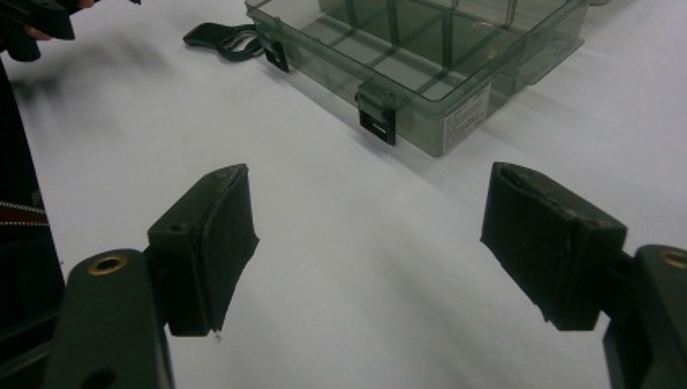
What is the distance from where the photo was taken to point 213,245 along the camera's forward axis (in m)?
0.073

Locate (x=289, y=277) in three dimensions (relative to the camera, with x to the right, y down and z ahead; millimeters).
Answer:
(-26, 40, 168)

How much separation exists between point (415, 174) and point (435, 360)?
93mm

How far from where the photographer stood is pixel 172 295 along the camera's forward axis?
71 millimetres

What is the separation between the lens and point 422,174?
18.8 cm

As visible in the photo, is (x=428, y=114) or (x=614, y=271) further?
(x=428, y=114)

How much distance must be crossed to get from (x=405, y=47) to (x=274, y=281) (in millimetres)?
186

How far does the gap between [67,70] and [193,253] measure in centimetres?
42.7

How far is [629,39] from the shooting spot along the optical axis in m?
0.214

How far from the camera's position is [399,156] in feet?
0.652

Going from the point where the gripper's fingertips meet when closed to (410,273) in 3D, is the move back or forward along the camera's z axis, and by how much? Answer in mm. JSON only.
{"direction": "forward", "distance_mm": 43}

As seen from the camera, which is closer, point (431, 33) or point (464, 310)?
point (464, 310)

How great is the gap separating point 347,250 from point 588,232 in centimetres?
11.3

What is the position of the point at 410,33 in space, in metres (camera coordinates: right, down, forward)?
(0.046, -0.110, 0.240)

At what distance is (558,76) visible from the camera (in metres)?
0.209

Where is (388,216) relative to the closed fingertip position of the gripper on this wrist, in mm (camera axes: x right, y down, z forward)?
(14, 5, 64)

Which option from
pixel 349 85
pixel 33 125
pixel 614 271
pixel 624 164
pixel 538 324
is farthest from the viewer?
pixel 33 125

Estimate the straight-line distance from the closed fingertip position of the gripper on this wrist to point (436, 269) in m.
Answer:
0.059

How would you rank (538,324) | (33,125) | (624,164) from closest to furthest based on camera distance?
(538,324) → (624,164) → (33,125)

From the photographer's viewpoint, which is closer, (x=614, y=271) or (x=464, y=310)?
(x=614, y=271)

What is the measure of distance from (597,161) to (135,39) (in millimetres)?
434

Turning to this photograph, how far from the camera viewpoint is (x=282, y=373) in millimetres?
142

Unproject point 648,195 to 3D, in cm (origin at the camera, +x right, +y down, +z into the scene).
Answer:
(13.5, 0.0, 15.4)

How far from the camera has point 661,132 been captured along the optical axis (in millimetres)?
171

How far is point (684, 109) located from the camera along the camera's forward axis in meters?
0.176

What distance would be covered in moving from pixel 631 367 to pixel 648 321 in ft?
0.036

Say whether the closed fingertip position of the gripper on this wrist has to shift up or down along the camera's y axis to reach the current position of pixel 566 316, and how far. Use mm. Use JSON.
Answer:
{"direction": "down", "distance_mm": 20}
